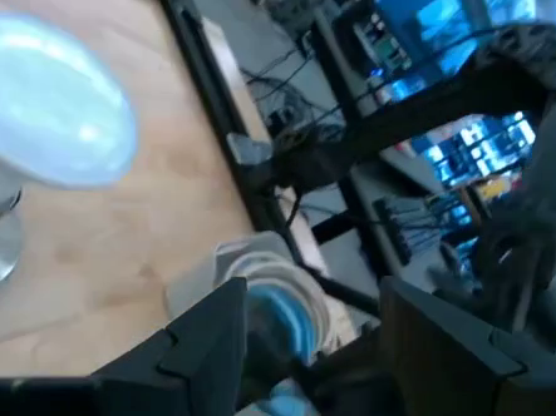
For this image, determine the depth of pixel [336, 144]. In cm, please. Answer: 55.0 cm
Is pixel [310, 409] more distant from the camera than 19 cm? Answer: yes
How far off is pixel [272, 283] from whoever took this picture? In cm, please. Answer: 45.3 cm
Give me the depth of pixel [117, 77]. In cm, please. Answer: 51.6 cm
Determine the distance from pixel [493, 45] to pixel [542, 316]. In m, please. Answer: 0.276 m
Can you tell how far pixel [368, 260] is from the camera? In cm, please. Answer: 92.6 cm
